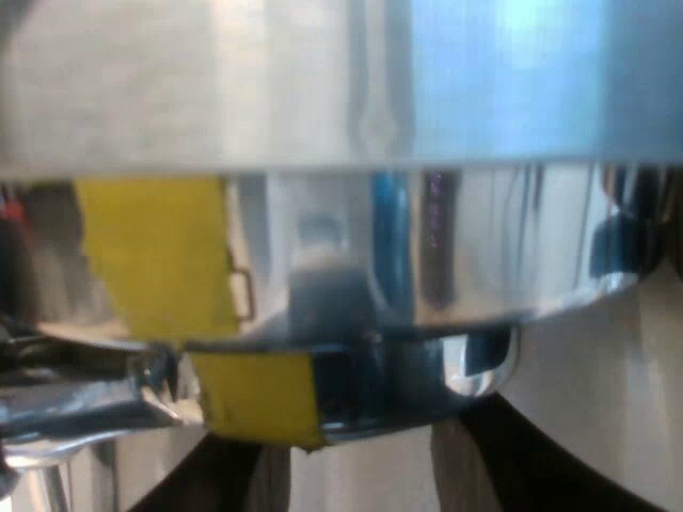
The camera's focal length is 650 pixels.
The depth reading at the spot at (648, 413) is 162 mm.
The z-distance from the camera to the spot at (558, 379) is 163 mm.
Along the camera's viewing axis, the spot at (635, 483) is 165 mm out.
